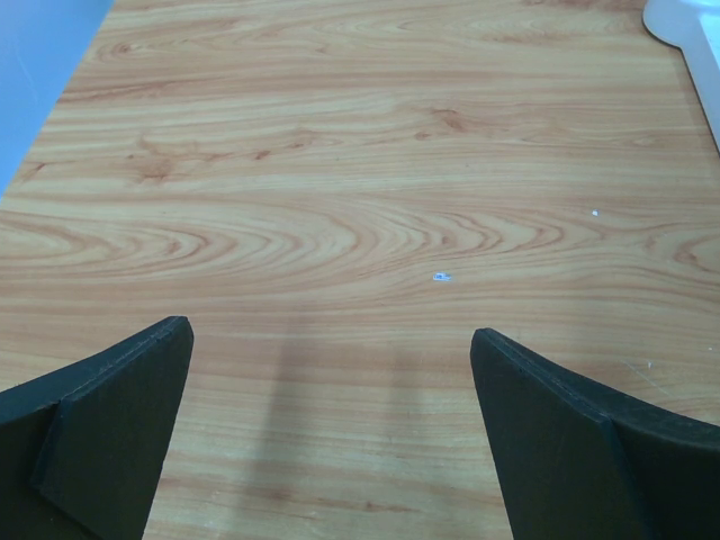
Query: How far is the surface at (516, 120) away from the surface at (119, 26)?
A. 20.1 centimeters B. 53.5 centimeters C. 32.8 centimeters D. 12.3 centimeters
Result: C. 32.8 centimeters
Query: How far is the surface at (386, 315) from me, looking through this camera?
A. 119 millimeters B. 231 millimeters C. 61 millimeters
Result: B. 231 millimeters
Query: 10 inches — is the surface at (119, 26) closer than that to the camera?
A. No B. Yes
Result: A. No
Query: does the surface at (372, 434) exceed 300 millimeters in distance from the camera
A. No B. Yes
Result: A. No
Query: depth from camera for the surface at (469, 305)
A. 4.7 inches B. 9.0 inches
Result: B. 9.0 inches
